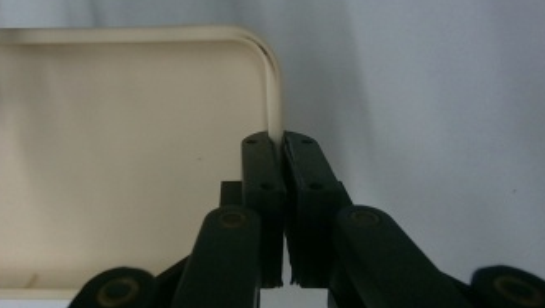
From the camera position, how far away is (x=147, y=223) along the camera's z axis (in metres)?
0.158

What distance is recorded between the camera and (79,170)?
0.151m

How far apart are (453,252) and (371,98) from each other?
0.067 m

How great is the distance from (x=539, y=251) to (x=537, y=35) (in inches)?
2.99

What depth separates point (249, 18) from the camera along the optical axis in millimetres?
161

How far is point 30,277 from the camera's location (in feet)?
0.521

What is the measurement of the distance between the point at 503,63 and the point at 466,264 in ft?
0.248

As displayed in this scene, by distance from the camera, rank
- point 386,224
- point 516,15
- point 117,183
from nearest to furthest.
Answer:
point 386,224
point 516,15
point 117,183

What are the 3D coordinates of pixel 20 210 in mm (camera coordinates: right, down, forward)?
(-116, 26, 157)

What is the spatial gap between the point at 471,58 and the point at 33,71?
0.171m

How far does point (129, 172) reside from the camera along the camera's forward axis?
0.149 m

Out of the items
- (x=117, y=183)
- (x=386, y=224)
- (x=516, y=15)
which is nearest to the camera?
(x=386, y=224)

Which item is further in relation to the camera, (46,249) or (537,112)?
(46,249)

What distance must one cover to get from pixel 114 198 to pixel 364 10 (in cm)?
13.3

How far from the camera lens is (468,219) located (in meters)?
0.141

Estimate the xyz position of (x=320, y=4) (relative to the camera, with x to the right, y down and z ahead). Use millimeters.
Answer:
(20, -64, 151)

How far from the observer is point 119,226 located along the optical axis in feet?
0.518

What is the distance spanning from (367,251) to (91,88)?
0.121 metres

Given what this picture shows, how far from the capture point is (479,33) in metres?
0.134

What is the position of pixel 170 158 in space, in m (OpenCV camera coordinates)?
(-0.042, 0.002, 0.144)

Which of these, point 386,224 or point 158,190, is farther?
point 158,190

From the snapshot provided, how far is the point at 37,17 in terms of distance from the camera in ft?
0.663
